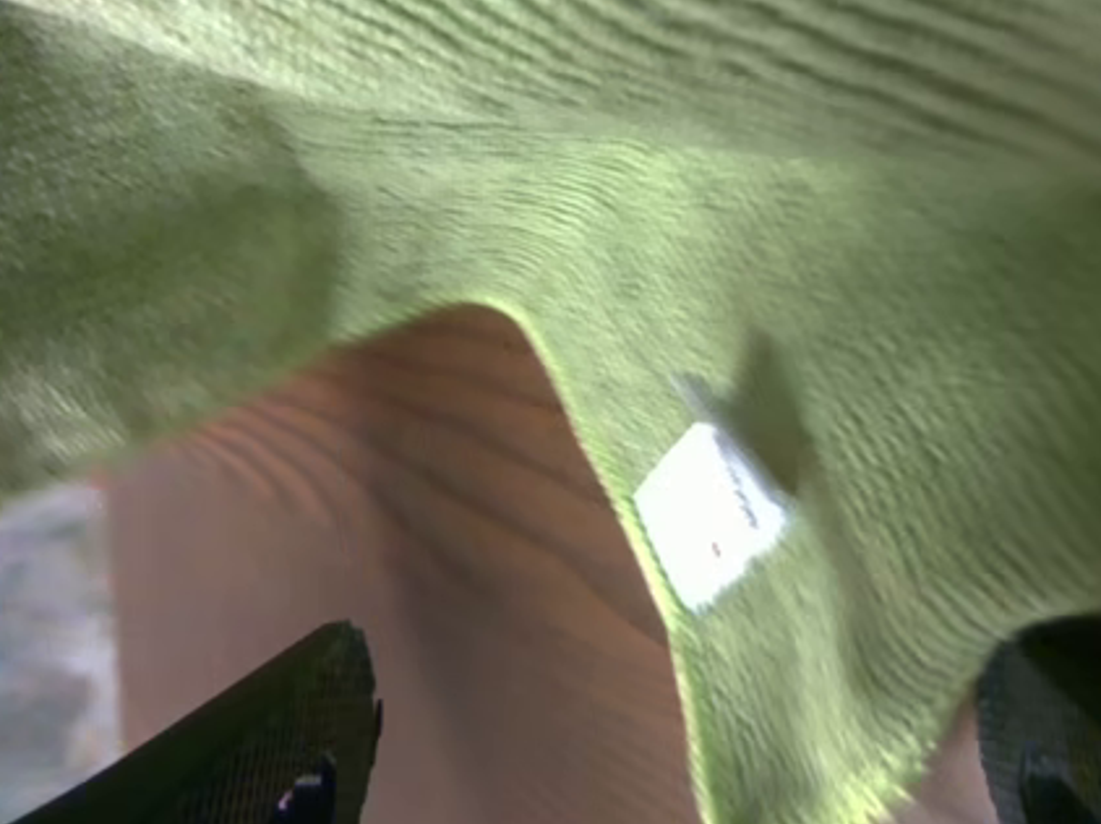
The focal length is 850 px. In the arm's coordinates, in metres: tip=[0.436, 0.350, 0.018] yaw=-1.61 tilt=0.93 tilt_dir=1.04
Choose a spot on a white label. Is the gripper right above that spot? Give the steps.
White label: at (708, 507)
Going straight down, the gripper lands at: (822, 627)
Error right in the picture ~ -0.022 m
Error up in the picture ~ 0.013 m
Picture right, in the arm's axes = (cos(yaw), sin(yaw)) = (cos(-1.61), sin(-1.61)) = (-0.039, -0.999)
Picture up, in the arm's axes = (-sin(yaw), cos(yaw)) = (0.999, -0.039)
Move = error right * picture right + error up * picture up = -0.022 * (-0.039, -0.999) + 0.013 * (0.999, -0.039) = (0.014, 0.021) m
Goal = tip + move = (0.436, 0.350) + (0.014, 0.021) = (0.450, 0.371) m
Length of the move = sqrt(0.014**2 + 0.021**2) = 0.025 m
Lined up (within 0.02 m)? 0.025 >= 0.02, so no
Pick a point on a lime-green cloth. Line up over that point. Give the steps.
Lime-green cloth: at (1050, 162)
Going straight down, the gripper lands at: (822, 627)
Error right in the picture ~ 0.031 m
Error up in the picture ~ 0.056 m
Picture right, in the arm's axes = (cos(yaw), sin(yaw)) = (cos(-1.61), sin(-1.61)) = (-0.039, -0.999)
Picture up, in the arm's axes = (-sin(yaw), cos(yaw)) = (0.999, -0.039)
Move = error right * picture right + error up * picture up = 0.031 * (-0.039, -0.999) + 0.056 * (0.999, -0.039) = (0.055, -0.033) m
Goal = tip + move = (0.436, 0.350) + (0.055, -0.033) = (0.491, 0.317) m
Length of the move = sqrt(0.055**2 + (-0.033)**2) = 0.064 m
Lined up before moving (within 0.02 m)? 0.064 >= 0.02, so no
